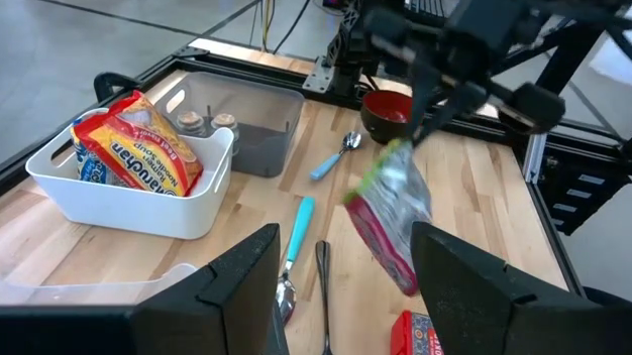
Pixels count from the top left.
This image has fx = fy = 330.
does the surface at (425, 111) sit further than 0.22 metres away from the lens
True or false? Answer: true
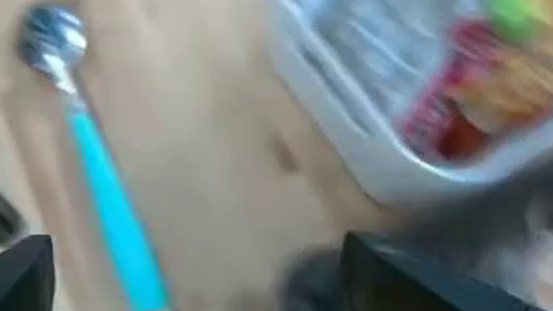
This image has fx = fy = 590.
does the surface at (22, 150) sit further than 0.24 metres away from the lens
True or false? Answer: true
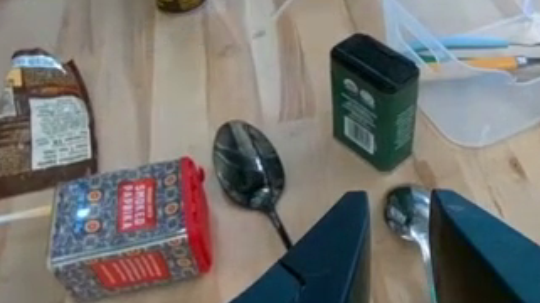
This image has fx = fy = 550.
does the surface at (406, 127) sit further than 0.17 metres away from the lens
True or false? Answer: true
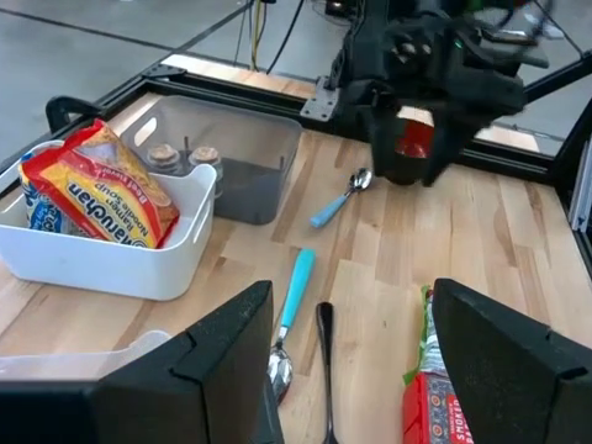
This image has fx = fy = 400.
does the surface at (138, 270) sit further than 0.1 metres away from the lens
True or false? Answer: true
